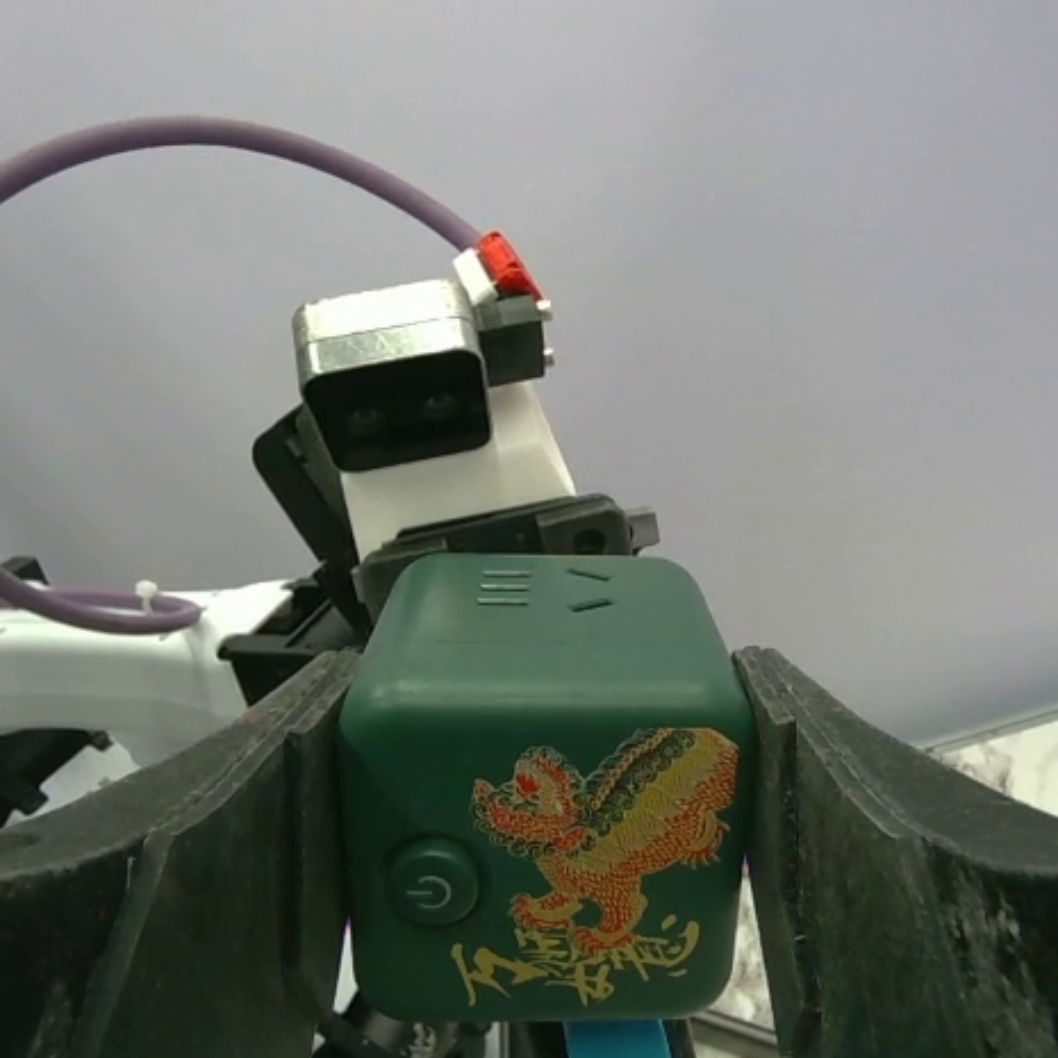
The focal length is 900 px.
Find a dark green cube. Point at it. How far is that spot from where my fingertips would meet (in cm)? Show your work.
Where the fingertips would meet: pixel (556, 669), depth ≈ 14.9 cm
Dark green cube: pixel (549, 726), depth ≈ 11.4 cm
Forward = object depth - fingertip depth = 11.4 - 14.9 = -3.5 cm
Right of the fingertips ≈ 0.0 cm
Down from the fingertips ≈ 0.3 cm
Total distance = √(forward² + right² + down²) = √((-3.5)² + 0.0² + 0.3²) = 3.5 cm
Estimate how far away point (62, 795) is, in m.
0.453
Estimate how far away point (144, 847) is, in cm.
7.2
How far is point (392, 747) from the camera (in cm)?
11.4
